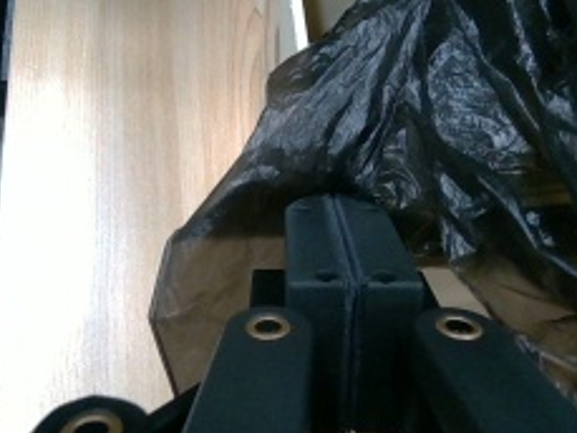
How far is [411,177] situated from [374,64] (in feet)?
0.09

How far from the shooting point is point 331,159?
0.386 feet

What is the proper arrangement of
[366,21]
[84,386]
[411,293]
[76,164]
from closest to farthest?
1. [411,293]
2. [366,21]
3. [84,386]
4. [76,164]

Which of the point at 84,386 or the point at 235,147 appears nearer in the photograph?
the point at 84,386

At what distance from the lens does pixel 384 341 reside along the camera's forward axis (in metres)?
0.08

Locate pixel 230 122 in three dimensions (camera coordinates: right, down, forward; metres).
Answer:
(-0.028, -0.046, 0.268)

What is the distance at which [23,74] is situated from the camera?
10.40 inches

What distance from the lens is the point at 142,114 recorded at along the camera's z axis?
0.865 ft

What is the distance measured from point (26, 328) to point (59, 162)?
76mm

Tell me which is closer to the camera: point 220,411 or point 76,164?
point 220,411

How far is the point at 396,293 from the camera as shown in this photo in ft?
0.26

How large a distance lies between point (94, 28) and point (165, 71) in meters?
0.04

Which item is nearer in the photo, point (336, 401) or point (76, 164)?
point (336, 401)

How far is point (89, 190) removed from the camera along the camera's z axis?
244 millimetres

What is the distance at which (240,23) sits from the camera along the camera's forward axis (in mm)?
295

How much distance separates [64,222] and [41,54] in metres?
0.09

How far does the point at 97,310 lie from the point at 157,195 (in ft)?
0.19

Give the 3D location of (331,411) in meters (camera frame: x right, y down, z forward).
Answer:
(0.006, 0.029, 0.082)

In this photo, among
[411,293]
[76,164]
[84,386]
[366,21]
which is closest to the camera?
[411,293]

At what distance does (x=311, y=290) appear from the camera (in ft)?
0.26

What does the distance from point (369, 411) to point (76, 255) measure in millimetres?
182

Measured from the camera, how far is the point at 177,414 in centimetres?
6.6

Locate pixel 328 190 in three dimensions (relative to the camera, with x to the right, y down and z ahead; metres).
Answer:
(0.009, -0.006, 0.125)
